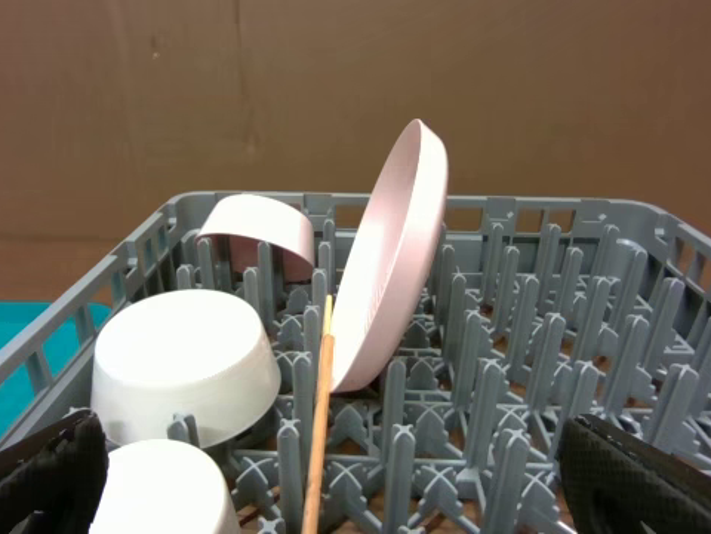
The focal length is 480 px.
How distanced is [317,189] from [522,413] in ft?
1.212

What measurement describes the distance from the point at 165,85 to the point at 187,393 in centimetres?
43.7

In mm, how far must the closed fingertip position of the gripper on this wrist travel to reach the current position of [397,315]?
149

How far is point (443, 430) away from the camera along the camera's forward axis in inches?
12.34

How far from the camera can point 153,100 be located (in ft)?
1.845

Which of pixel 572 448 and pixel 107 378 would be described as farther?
pixel 107 378

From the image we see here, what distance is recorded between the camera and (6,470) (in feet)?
0.217

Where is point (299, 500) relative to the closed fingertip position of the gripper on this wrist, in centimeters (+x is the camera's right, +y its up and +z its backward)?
(-2.2, -7.9, -13.8)

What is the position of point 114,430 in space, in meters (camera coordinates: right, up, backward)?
(-0.133, -0.090, -0.258)

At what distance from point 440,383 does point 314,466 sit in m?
0.173

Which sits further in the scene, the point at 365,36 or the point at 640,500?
the point at 365,36

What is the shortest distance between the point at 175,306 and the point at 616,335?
0.347 m

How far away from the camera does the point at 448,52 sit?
53.3 cm

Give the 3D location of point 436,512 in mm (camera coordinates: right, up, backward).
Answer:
(46, -140, -276)

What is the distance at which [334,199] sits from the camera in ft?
1.645

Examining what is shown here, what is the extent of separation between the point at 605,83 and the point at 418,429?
17.73 inches

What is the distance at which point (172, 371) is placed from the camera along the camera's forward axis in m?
0.255

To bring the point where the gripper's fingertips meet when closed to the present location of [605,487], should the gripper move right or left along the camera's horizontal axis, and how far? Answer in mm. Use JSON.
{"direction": "right", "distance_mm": 47}

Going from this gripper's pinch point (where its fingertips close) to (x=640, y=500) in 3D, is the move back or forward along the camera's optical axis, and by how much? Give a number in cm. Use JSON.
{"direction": "back", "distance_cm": 2.1}

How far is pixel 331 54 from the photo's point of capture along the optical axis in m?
0.536

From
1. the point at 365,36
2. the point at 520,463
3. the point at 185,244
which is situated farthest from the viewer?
the point at 365,36

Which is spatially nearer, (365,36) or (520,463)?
(520,463)

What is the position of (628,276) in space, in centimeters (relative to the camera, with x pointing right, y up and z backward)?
(24.3, -0.8, -43.7)

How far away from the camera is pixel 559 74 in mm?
539

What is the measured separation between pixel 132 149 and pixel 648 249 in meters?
0.592

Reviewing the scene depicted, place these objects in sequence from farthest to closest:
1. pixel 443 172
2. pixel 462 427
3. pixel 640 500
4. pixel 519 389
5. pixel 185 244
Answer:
pixel 185 244 → pixel 519 389 → pixel 462 427 → pixel 443 172 → pixel 640 500

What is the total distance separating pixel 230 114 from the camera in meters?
0.568
